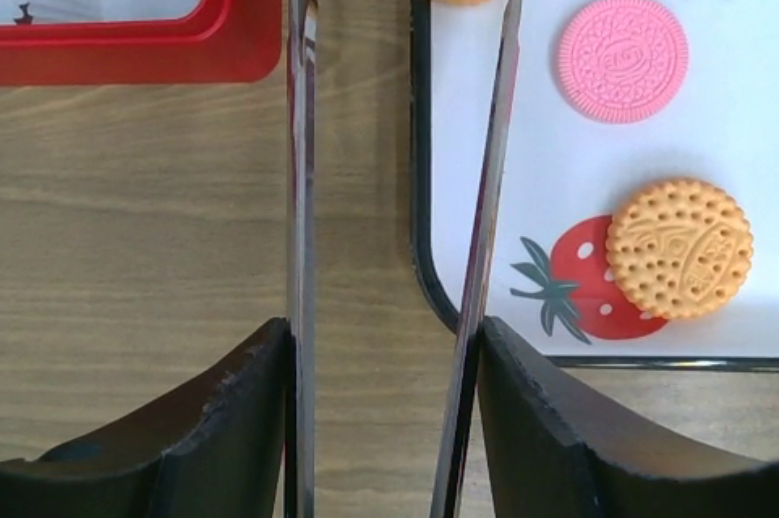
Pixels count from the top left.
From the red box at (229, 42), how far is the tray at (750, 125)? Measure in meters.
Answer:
0.181 m.
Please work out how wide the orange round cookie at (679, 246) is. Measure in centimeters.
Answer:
4.7 cm.
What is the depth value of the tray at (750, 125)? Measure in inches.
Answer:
8.7 in.
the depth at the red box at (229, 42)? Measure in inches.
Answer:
8.0 in.
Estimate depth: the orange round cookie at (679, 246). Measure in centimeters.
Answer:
21.3 cm.
